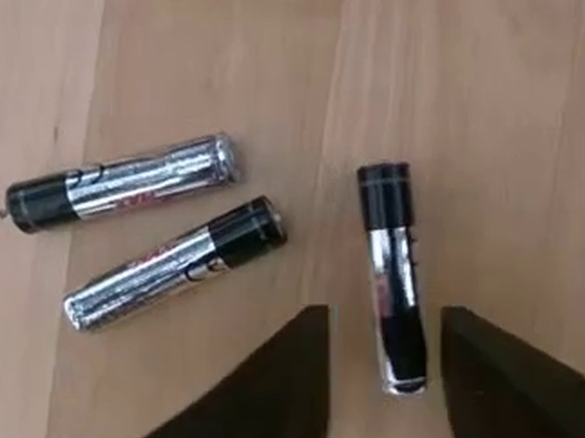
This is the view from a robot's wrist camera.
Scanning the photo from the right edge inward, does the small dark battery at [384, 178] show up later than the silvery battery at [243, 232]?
no
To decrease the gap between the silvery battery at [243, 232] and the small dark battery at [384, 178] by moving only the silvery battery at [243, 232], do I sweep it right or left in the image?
right
